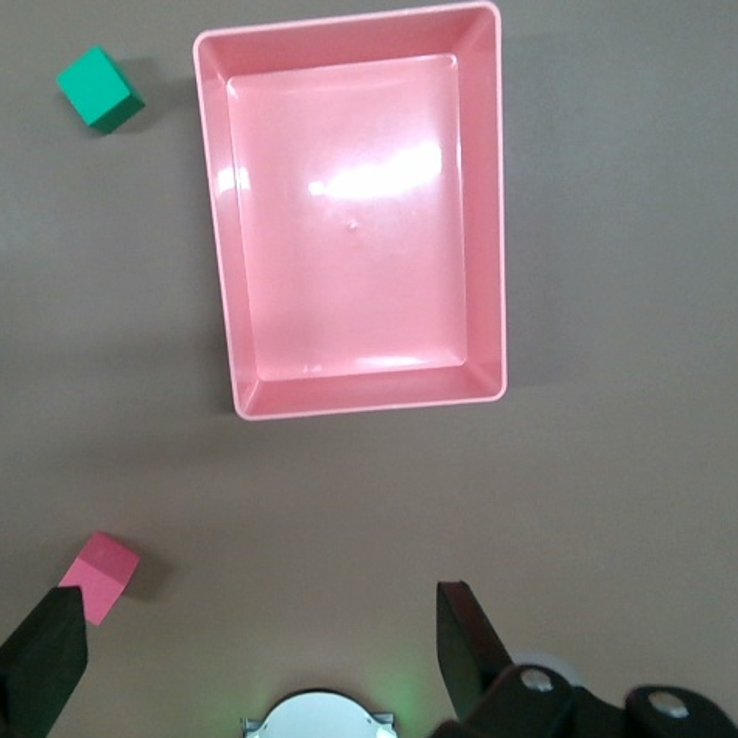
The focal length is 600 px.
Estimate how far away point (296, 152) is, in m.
0.573
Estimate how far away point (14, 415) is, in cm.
65.2
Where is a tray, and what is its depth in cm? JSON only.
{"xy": [353, 130], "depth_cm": 56.6}
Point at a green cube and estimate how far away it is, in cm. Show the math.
Location: (92, 84)
Endpoints: (76, 108), (122, 74)
Apparent span = √((122 − 76)² + (108 − 74)²) = 57 px
Real span ≈ 5.1 cm
Depth = focal length × real span ÷ apparent span = 600 × 5.1 ÷ 57 = 53.7 cm
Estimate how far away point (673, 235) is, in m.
0.579
